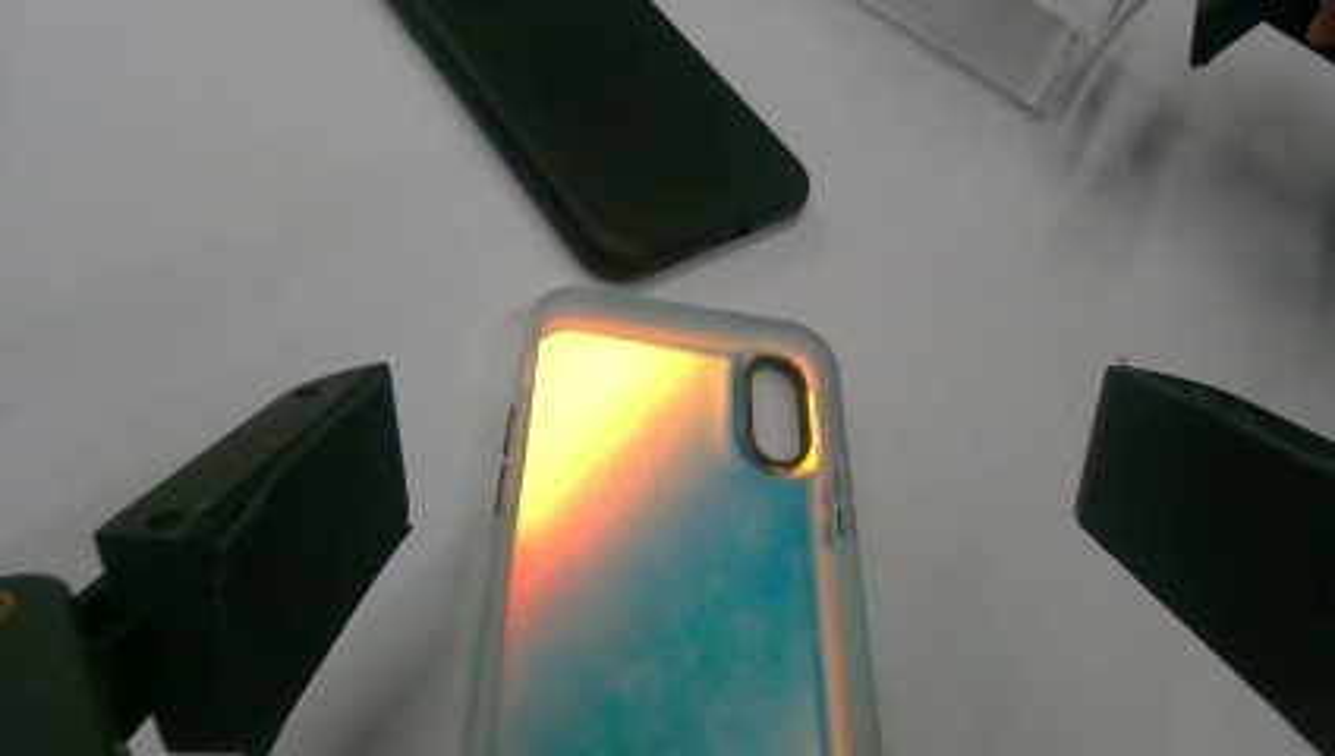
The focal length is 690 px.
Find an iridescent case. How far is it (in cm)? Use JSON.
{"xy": [675, 644], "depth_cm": 13.4}
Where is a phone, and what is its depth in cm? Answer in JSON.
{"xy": [656, 168], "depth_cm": 18.5}
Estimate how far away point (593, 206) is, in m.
0.17
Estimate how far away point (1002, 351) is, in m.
0.20
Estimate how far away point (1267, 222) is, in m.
0.28
